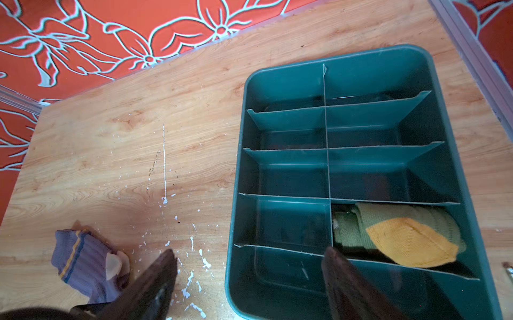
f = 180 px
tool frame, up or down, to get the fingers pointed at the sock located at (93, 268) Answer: Down.
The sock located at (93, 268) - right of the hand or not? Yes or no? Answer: No.
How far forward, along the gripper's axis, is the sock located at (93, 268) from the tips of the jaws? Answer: Approximately 0.164 meters.
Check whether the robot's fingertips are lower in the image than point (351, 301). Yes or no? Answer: No.
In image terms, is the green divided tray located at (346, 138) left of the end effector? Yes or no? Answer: No.
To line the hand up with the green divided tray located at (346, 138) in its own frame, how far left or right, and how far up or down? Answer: 0.162 meters to the right, then 0.023 meters down.
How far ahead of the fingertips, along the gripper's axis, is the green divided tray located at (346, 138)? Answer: Approximately 0.213 meters.
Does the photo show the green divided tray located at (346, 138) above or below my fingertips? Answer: Above.
